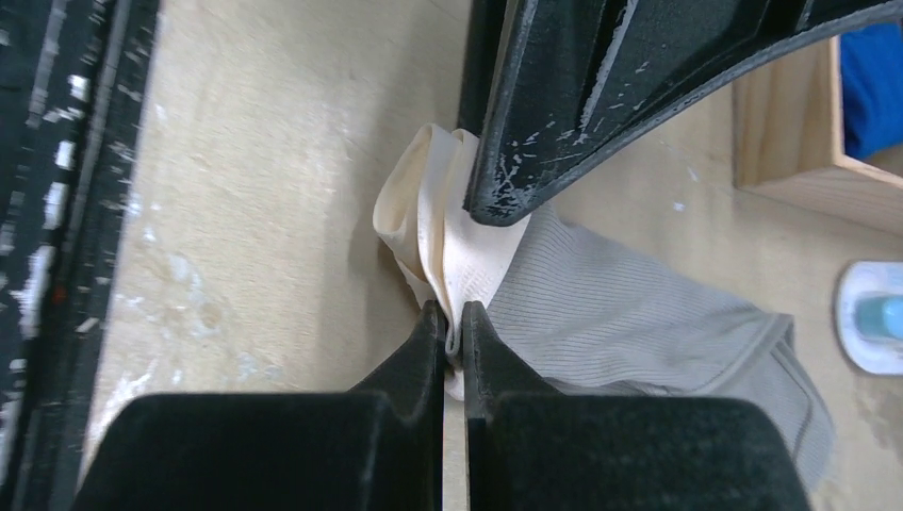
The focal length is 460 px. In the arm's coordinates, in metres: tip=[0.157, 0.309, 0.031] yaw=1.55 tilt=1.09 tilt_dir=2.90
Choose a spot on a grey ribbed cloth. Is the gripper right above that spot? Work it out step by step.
Grey ribbed cloth: at (619, 329)
Going straight down, the gripper lands at: (426, 313)
Gap right in the picture ≈ 0.089 m
Gap up in the picture ≈ -0.006 m
Picture right, in the arm's axes = (cos(yaw), sin(yaw)) = (cos(1.55), sin(1.55)) = (0.021, 1.000)
Picture up, in the arm's axes = (-sin(yaw), cos(yaw)) = (-1.000, 0.021)
Move = gap right · picture right + gap up · picture up = 0.089 · (0.021, 1.000) + (-0.006) · (-1.000, 0.021) = (0.008, 0.089) m
Target = tip + move = (0.157, 0.309) + (0.008, 0.089) = (0.165, 0.398) m
Distance to move = √(0.008² + 0.089²) = 0.089 m
Lined up (within 0.02 m)? 0.089 ≥ 0.02, so no
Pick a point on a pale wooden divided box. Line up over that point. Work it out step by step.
Pale wooden divided box: at (794, 165)
Going straight down, the gripper lands at: (426, 313)
Gap right in the picture ≈ 0.179 m
Gap up in the picture ≈ 0.074 m
Picture right, in the arm's axes = (cos(yaw), sin(yaw)) = (cos(1.55), sin(1.55)) = (0.021, 1.000)
Picture up, in the arm's axes = (-sin(yaw), cos(yaw)) = (-1.000, 0.021)
Move = gap right · picture right + gap up · picture up = 0.179 · (0.021, 1.000) + 0.074 · (-1.000, 0.021) = (-0.070, 0.181) m
Target = tip + move = (0.157, 0.309) + (-0.070, 0.181) = (0.087, 0.490) m
Distance to move = √((-0.070)² + 0.181²) = 0.194 m
Lined up already (within 0.02 m)? 0.194 ≥ 0.02, so no
